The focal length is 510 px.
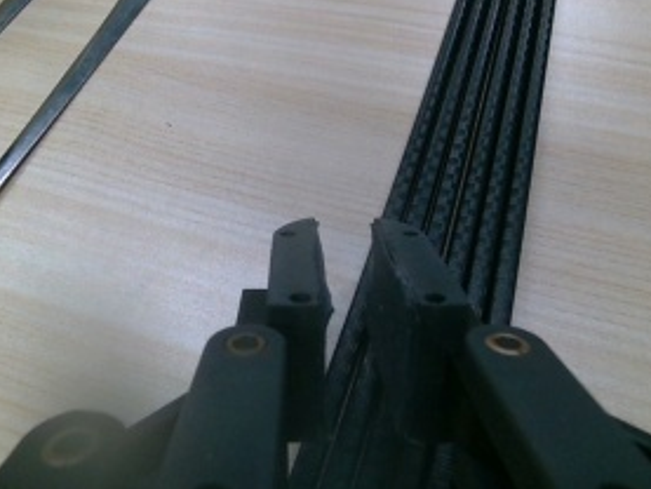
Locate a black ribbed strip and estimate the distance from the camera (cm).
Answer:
[482, 90], 14.9 cm

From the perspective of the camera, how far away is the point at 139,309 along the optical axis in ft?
0.399

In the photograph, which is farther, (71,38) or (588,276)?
(71,38)

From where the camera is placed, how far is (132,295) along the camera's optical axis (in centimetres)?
12.3

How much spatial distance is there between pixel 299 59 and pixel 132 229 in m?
0.073

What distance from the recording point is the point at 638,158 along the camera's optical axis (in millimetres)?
141

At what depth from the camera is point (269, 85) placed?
0.152 m

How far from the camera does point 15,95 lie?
151 millimetres

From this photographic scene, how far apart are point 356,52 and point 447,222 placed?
2.52 inches

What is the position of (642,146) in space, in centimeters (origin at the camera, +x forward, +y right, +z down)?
(14.2, 8.6, -2.7)

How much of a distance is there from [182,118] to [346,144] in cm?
4.9

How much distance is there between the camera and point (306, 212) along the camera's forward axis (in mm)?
133

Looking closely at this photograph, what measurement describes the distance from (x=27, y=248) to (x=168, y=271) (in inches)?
1.53

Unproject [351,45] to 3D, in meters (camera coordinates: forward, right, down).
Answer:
(0.159, 0.008, -0.062)

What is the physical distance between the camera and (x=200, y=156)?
5.55 inches

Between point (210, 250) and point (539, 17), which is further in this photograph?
point (539, 17)

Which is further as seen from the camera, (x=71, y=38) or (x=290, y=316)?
(x=71, y=38)

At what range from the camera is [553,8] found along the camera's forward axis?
0.164m
